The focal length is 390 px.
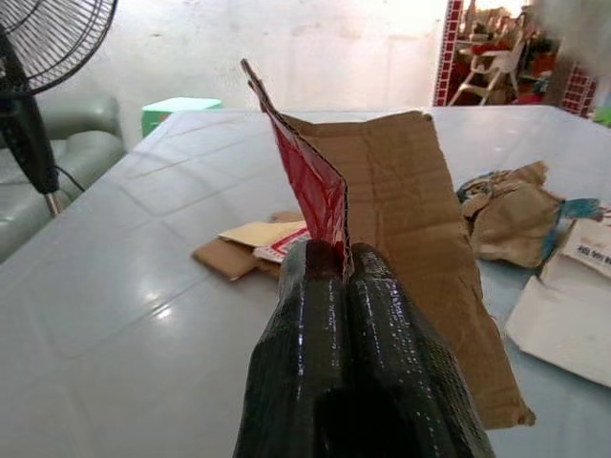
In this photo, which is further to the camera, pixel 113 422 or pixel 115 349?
pixel 115 349

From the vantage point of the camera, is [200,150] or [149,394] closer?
[149,394]

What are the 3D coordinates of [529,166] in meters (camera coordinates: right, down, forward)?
(0.190, -0.056, 0.332)

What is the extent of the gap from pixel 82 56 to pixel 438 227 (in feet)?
2.095

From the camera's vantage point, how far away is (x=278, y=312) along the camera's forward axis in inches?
2.84

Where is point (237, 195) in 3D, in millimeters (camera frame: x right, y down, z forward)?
(-74, -37, 402)

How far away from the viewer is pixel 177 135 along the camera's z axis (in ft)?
1.992

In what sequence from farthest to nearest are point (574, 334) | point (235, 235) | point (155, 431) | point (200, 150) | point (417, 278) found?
1. point (200, 150)
2. point (235, 235)
3. point (574, 334)
4. point (155, 431)
5. point (417, 278)

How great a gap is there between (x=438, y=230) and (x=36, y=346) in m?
0.224

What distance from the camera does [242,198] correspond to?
395 mm

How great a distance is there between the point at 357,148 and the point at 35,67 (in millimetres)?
648

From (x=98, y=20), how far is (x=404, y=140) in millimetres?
594

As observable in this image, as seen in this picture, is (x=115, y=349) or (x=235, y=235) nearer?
(x=115, y=349)

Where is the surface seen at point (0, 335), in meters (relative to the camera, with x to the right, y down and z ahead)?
(-0.180, 0.061, 0.226)

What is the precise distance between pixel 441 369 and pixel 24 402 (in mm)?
210

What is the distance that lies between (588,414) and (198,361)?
0.613 ft

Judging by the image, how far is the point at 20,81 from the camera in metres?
0.584

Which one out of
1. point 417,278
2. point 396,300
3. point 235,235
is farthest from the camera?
point 235,235

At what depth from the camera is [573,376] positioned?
7.54 inches

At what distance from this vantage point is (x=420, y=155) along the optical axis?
0.152 metres

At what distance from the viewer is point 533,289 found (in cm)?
24.6

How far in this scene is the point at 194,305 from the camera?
0.808 ft

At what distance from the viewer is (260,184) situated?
0.428 meters
